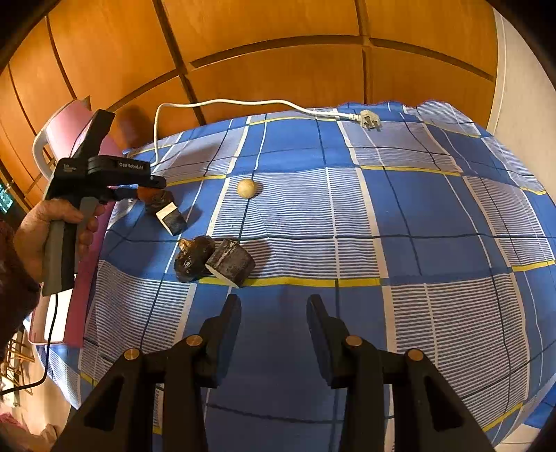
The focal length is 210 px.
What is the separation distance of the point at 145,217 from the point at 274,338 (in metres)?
0.244

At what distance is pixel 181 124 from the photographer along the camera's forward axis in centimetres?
43.9

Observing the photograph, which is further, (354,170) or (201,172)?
(201,172)

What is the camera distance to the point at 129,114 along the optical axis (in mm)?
394

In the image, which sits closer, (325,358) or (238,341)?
(325,358)

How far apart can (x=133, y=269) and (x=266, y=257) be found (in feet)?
0.529

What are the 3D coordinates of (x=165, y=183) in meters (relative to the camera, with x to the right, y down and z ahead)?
(-0.163, -0.089, 0.282)

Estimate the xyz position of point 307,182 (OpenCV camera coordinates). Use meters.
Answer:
(0.040, -0.073, 0.247)

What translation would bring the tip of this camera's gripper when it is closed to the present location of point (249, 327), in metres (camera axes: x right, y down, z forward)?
(-0.020, 0.030, 0.029)

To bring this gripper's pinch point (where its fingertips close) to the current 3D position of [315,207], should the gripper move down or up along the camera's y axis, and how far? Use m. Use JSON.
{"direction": "up", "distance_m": 0.074}

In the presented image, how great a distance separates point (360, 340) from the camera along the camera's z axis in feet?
0.254

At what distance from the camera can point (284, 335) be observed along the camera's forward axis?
15.0 cm

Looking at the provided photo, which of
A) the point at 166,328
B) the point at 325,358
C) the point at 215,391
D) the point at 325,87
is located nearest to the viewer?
the point at 325,358

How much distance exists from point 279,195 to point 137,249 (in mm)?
191

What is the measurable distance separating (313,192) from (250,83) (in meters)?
0.316

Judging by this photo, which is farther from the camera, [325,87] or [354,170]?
[325,87]

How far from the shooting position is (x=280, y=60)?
1.014 ft

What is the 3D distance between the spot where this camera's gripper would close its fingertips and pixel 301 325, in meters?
0.040

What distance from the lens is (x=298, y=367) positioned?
133mm

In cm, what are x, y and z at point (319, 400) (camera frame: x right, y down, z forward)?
(3.1, 10.6, 11.4)

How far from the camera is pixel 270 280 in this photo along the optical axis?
18.0cm

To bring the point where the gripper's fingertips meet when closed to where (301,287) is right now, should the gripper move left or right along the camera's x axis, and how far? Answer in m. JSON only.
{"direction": "right", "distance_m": 0.022}

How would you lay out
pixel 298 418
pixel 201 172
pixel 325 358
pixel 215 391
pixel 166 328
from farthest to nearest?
pixel 201 172 > pixel 166 328 > pixel 215 391 > pixel 298 418 > pixel 325 358

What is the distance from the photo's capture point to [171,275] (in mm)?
202

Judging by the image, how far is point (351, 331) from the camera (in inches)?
5.56

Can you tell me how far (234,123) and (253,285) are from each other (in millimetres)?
347

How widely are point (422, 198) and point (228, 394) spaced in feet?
0.892
